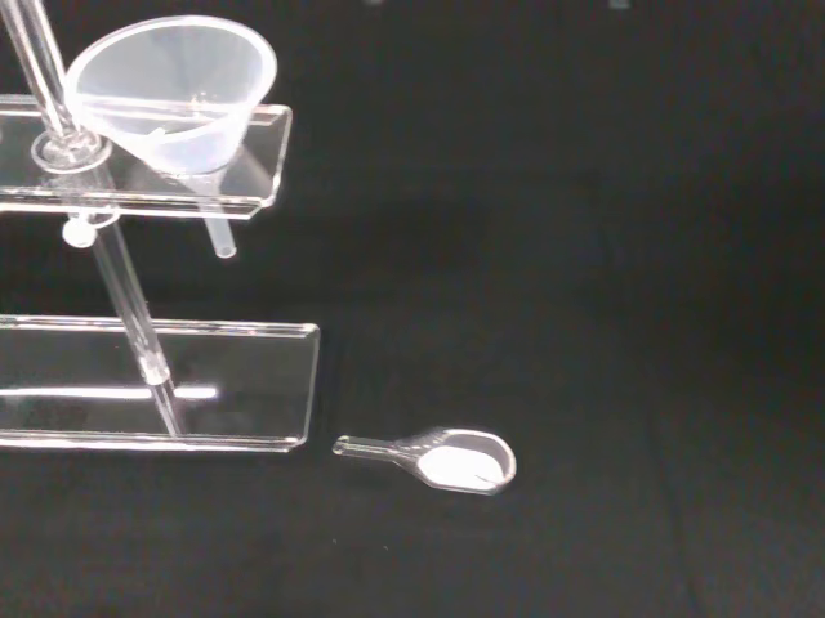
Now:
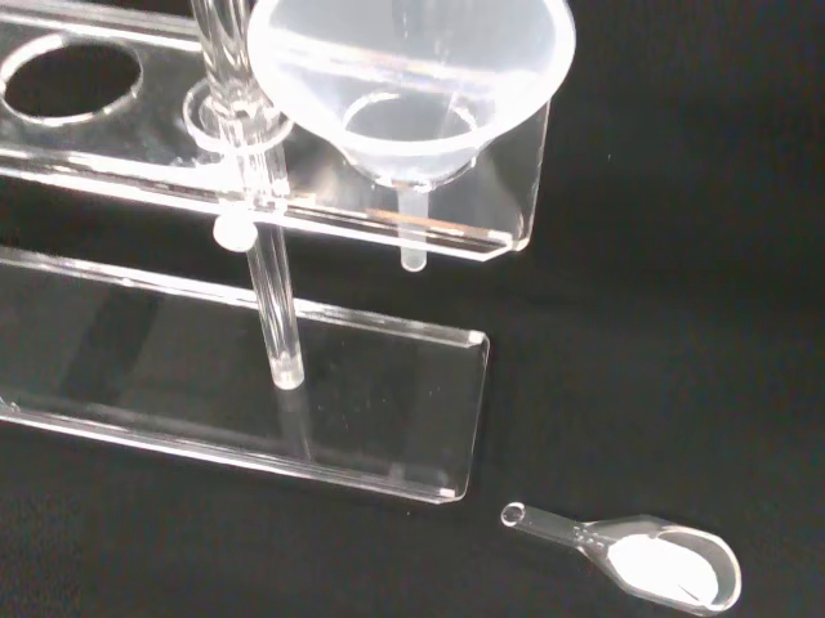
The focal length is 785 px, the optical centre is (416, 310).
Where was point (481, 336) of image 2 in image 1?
[313, 326]
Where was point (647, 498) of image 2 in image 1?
[448, 422]
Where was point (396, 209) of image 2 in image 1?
[192, 192]
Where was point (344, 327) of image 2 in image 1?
[201, 335]
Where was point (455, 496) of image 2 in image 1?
[297, 441]
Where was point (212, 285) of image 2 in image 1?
[87, 318]
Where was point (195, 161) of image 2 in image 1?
[41, 179]
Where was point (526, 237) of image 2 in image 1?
[271, 197]
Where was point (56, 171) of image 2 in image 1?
out of view
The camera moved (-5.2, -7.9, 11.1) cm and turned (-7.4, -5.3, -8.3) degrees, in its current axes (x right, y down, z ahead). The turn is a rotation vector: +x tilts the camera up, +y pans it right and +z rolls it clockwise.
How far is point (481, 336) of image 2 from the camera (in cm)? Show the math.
Match in image 1: (313, 326)
Lens distortion: small
Corrected for the turn = (313, 326) rotated by (7.4, 5.3, 8.3) degrees = (392, 215)
Shift in y = 215 - 336 = -121 px
Pixels from centre = 215 - 310 = -95 px
Depth = (focal length * move down - pixels from centre * move ahead) / shift = (785 * (-7.9) - (-95) * 11.1) / (-121) = (-6201.5 - (-1054.5)) / (-121) = -5147 / (-121) = 42.5 cm
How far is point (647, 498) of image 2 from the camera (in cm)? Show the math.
Match in image 1: (448, 422)
Lens distortion: small
Corrected for the turn = (448, 422) rotated by (7.4, 5.3, 8.3) degrees = (511, 329)
Shift in y = 329 - 498 = -169 px
Pixels from centre = 329 - 310 = 19 px
Depth = (focal length * move down - pixels from centre * move ahead) / shift = (785 * (-7.9) - 19 * 11.1) / (-169) = (-6201.5 - 210.9) / (-169) = -6412.4 / (-169) = 37.9 cm
